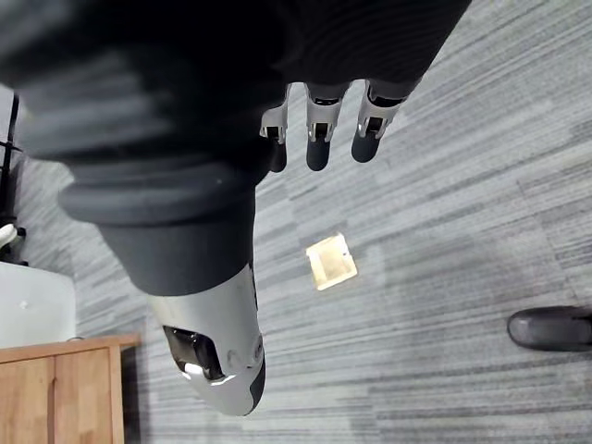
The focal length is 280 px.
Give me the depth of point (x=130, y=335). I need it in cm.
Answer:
approximately 117.1 cm
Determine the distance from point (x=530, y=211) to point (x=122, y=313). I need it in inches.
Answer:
approximately 60.7 in
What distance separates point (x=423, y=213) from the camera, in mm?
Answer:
approximately 645 mm
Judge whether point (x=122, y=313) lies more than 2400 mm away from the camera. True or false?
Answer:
false
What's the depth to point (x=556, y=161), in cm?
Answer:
approximately 51.6 cm
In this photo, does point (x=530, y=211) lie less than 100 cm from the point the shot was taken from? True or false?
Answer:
true
